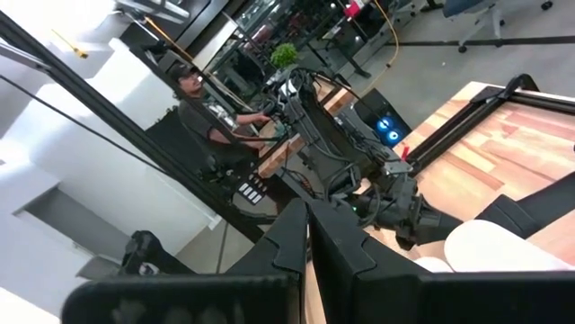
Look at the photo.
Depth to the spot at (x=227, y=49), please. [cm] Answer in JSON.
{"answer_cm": 460.4}
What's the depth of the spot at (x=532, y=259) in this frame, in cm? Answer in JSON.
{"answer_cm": 29.5}
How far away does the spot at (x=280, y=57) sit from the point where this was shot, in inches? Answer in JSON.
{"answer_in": 100.5}
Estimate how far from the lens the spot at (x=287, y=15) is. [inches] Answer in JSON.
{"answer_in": 176.8}
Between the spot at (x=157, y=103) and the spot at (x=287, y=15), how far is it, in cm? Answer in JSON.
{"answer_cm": 236.5}
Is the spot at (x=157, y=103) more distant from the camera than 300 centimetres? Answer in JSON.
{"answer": true}
